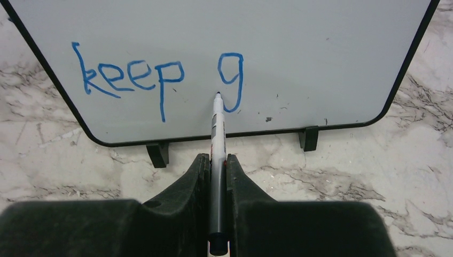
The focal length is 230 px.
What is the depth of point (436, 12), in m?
0.296
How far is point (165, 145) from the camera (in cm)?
24.9
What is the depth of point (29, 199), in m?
0.251
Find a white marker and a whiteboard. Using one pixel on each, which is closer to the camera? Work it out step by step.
White marker: pixel (217, 236), depth: about 9.5 cm
Whiteboard: pixel (304, 61), depth: about 18.7 cm
Compare the depths: 9.5 < 18.7
Closer to the camera: white marker
